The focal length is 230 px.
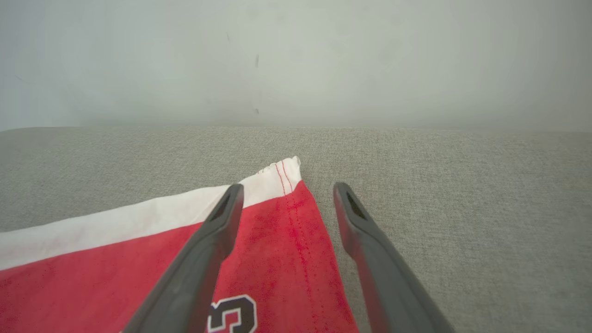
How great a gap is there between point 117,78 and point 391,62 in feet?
1.488

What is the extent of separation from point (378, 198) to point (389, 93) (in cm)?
22.3

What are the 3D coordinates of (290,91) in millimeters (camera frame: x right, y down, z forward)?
(-8, -140, 339)

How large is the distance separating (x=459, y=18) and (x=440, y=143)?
16.5 cm

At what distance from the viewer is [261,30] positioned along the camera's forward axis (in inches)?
11.08

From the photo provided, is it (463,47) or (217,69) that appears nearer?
(463,47)

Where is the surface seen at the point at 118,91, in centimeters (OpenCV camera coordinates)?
(-33.4, -17.4, 41.0)

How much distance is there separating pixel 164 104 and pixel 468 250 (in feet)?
1.596

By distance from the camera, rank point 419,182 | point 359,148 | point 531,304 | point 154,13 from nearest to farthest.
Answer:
point 531,304, point 419,182, point 359,148, point 154,13

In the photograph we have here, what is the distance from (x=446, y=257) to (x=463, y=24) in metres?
0.260

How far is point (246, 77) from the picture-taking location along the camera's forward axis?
33.6cm

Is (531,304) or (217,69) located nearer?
(531,304)

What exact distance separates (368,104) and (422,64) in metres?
0.083

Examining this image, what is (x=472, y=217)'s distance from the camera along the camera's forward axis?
0.129 m

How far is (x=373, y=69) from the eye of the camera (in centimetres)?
29.0

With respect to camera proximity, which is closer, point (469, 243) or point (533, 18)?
point (469, 243)

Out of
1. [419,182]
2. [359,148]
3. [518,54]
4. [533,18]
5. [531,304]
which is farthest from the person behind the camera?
[518,54]

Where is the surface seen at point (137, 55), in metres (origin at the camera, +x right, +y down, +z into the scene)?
(-0.250, -0.202, 0.343)

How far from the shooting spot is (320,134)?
21.2 cm

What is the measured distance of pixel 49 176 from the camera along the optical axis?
0.245 meters

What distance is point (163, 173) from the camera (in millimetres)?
210

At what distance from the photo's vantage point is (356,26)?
0.841ft

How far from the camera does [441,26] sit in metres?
0.238
